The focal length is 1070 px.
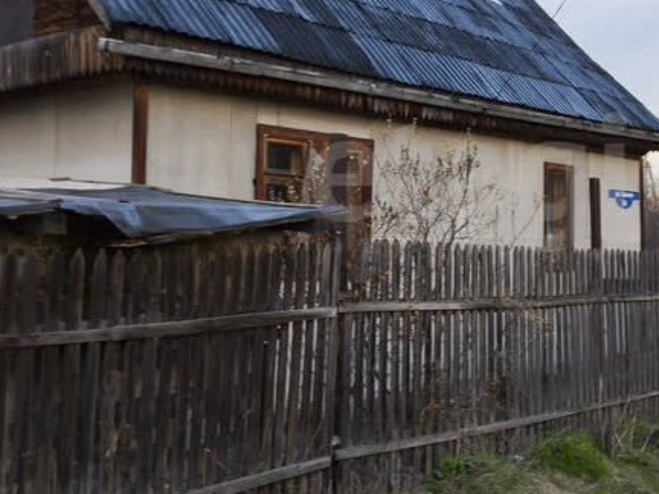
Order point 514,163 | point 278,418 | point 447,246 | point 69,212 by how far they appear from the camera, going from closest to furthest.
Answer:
point 69,212 → point 278,418 → point 447,246 → point 514,163

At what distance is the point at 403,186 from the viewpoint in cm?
1123

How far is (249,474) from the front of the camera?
6486mm

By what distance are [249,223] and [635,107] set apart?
1174 centimetres

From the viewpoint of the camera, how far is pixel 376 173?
11599 mm

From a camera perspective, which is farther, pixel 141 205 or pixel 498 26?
pixel 498 26

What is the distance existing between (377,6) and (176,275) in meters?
7.81

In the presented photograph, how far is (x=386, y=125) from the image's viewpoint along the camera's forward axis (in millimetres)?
11686

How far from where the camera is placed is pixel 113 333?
573 cm

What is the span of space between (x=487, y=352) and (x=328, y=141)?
357 centimetres

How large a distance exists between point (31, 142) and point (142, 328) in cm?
579

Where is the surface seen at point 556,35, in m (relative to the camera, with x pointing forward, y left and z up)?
(17.45, -3.82, 3.56)

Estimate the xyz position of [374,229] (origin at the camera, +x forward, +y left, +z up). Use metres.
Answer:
(10.98, -0.48, 0.19)

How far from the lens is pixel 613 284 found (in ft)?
33.2

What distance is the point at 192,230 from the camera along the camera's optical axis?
5735mm

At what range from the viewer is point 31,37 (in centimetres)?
1088

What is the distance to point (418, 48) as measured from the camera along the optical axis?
41.9 feet

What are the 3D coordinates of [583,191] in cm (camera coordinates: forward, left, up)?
(1483, -361, 78)

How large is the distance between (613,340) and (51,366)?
20.1ft

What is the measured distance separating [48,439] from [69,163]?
5.46 meters

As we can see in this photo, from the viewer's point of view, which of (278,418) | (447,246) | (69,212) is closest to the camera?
(69,212)

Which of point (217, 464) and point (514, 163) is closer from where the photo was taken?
point (217, 464)
